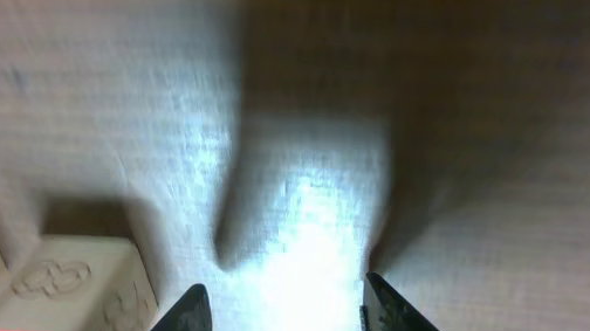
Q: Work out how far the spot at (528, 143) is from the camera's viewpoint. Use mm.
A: 77 mm
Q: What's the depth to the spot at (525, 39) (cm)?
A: 6.7 cm
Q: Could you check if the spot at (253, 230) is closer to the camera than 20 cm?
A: yes
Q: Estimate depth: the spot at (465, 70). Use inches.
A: 2.8 in
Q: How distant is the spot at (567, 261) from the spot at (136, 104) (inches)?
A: 4.1 in
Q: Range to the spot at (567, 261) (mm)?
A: 91 mm
